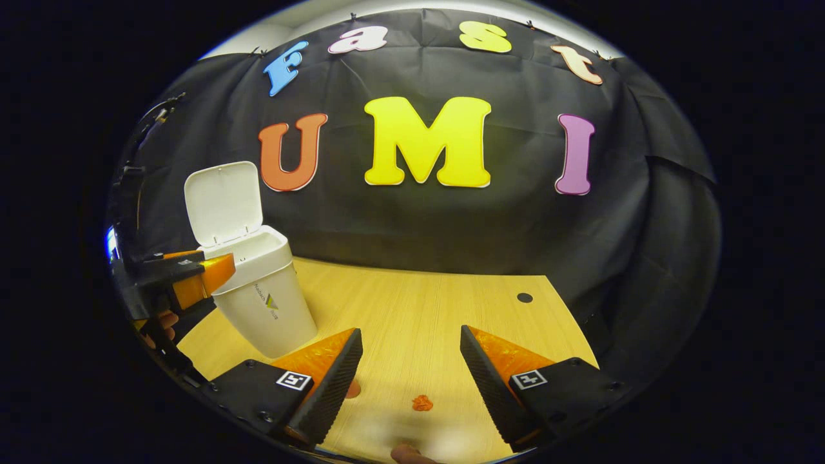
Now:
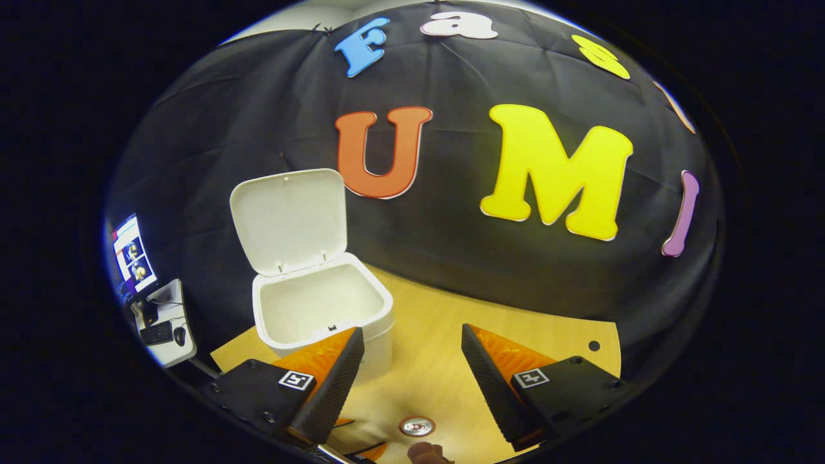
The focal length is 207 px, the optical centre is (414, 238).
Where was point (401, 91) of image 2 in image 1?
[306, 103]
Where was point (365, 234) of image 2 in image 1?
[285, 224]
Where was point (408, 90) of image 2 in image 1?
[311, 102]
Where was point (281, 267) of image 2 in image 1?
[215, 238]
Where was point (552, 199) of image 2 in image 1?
[419, 161]
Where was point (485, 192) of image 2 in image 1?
[367, 167]
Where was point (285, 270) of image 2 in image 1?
[219, 241]
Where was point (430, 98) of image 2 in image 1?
[326, 105]
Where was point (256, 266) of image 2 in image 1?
[199, 240]
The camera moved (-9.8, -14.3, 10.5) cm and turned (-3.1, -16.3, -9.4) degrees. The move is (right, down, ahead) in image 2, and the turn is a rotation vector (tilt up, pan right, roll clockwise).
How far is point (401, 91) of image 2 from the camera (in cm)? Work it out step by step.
Match in image 1: (306, 103)
Lens distortion: too large to triangulate
Depth ≈ 43.8 cm
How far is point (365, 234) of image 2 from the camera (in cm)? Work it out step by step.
Match in image 1: (285, 224)
Lens distortion: too large to triangulate
Depth ≈ 68.7 cm
